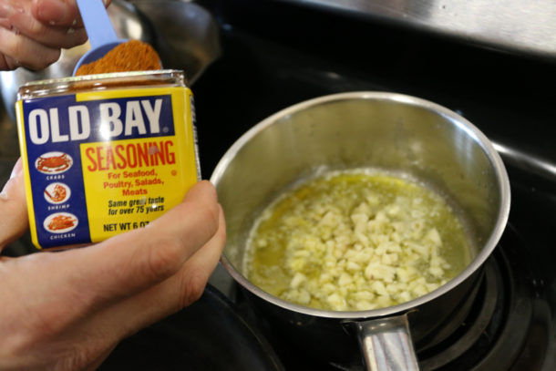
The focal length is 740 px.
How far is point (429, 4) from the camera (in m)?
0.512
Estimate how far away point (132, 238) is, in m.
0.328
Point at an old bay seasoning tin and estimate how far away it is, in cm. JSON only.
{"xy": [105, 152], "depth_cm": 34.7}
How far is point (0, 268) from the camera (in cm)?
33.6
